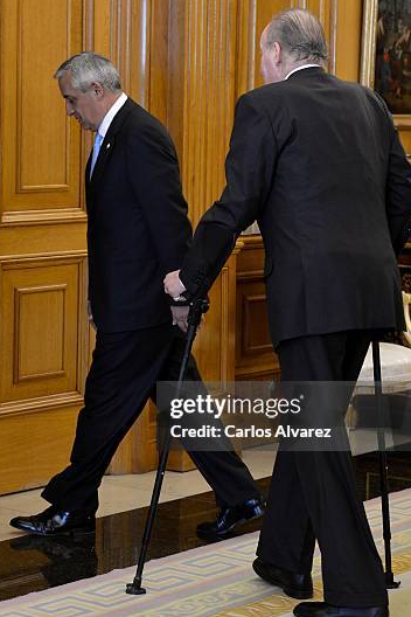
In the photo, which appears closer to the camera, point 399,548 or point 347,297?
point 347,297

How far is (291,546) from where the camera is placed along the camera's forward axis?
4326 mm

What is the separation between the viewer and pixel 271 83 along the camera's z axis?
408 centimetres

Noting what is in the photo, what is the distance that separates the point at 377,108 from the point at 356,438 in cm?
303

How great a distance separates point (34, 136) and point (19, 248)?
18.3 inches

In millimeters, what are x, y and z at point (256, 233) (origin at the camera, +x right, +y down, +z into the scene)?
(249, -369, 6668)

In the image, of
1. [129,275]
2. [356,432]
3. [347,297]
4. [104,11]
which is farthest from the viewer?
[356,432]

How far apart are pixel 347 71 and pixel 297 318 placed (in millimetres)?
3334

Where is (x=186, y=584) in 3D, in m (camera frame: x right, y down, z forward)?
(-0.06, 0.91, 4.48)

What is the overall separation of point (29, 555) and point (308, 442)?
1287 millimetres

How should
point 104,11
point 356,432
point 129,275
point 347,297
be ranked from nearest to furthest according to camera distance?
point 347,297, point 129,275, point 104,11, point 356,432

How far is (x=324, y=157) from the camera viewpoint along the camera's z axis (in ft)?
13.0

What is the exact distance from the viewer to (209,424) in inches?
197

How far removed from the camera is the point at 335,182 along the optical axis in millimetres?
3978

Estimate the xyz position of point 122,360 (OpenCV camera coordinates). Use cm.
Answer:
(-30, 19, 494)

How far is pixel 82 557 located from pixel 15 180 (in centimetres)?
163

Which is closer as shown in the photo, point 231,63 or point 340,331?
point 340,331

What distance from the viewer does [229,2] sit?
6094mm

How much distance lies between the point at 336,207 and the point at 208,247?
40cm

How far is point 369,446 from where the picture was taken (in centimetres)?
676

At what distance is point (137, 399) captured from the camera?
4981mm

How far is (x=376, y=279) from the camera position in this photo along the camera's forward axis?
404 cm

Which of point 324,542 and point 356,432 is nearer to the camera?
point 324,542
